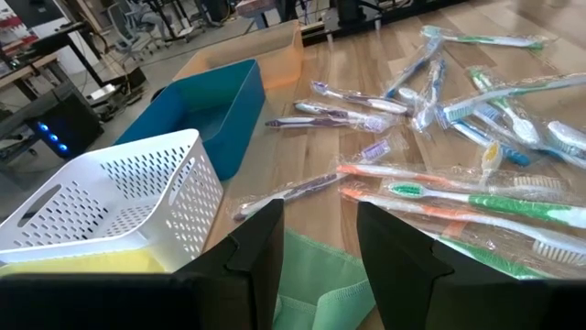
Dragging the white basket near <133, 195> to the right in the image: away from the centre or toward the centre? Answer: Toward the centre
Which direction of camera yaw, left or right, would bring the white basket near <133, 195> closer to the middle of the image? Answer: Left
